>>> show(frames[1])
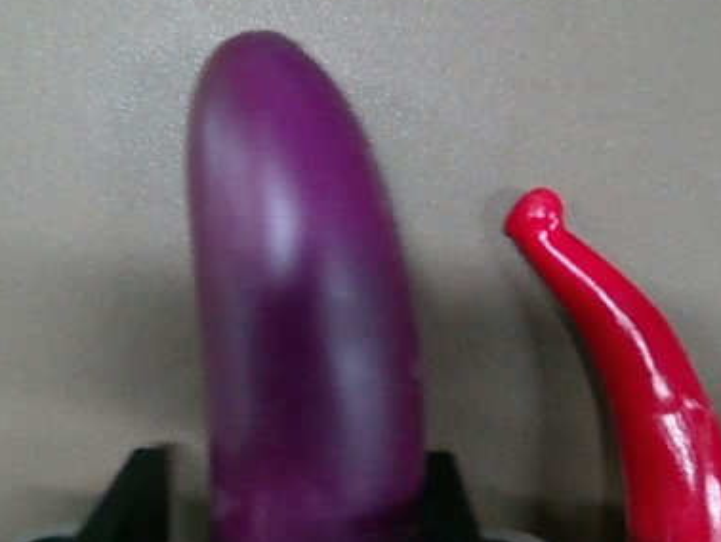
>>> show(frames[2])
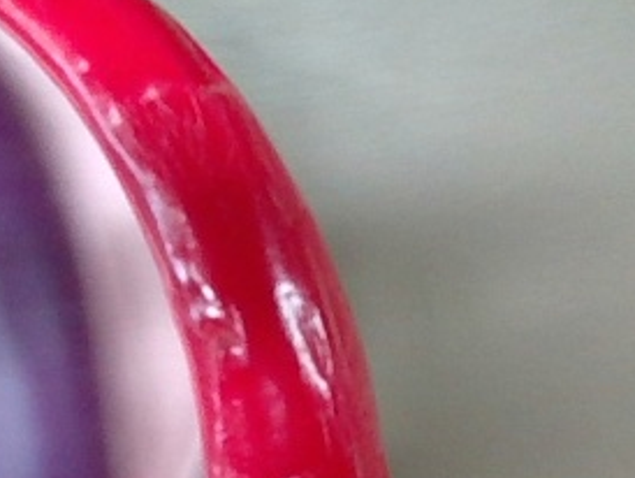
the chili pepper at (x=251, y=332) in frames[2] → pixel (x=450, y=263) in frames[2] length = 6.3 inches
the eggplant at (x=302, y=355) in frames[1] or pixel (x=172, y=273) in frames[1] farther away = pixel (x=172, y=273) in frames[1]
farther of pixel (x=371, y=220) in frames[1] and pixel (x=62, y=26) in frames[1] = pixel (x=62, y=26) in frames[1]
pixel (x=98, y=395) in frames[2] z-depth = 8.6 inches
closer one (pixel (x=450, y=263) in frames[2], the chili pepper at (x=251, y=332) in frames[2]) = the chili pepper at (x=251, y=332) in frames[2]
